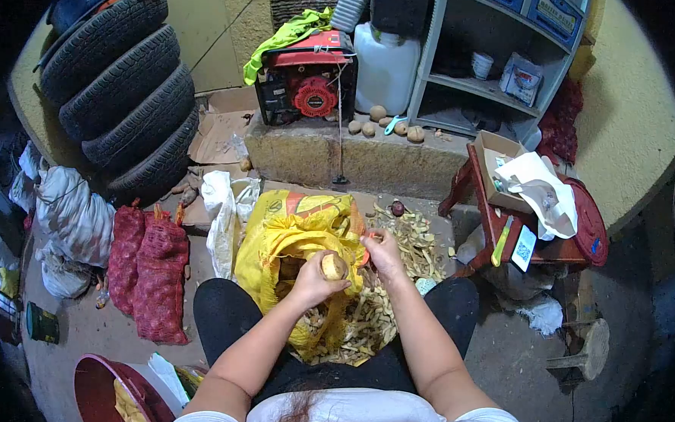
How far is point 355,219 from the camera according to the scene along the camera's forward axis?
2.709 ft

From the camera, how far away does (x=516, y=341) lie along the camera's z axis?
2.340ft

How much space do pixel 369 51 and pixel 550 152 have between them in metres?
1.007

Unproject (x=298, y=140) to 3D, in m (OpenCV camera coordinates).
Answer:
(-0.154, -0.279, 0.890)

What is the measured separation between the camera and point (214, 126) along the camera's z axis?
1.155 m

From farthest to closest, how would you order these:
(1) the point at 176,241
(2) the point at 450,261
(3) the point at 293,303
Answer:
(2) the point at 450,261 → (1) the point at 176,241 → (3) the point at 293,303

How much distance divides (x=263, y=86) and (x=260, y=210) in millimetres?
473

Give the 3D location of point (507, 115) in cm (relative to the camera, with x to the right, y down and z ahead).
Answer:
(80.9, -46.3, 82.7)

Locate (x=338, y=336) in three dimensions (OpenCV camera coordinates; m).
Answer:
(0.002, 0.410, 0.686)

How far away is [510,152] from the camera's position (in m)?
0.704

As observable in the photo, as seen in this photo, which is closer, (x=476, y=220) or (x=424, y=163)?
(x=424, y=163)

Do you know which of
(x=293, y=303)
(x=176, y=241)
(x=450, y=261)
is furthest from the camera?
(x=450, y=261)

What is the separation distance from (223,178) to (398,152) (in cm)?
66.1

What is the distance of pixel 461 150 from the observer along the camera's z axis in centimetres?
82.5

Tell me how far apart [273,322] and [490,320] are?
94.3 cm

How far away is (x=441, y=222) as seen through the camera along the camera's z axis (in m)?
1.032

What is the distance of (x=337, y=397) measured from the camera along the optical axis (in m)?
0.229

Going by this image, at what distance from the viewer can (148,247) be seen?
29.28 inches

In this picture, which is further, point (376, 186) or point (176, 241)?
point (376, 186)

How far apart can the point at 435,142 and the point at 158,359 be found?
1.245 meters

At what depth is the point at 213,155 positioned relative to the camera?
1.041 m

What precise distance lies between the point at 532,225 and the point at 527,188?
12.2cm

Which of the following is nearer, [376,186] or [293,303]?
[293,303]
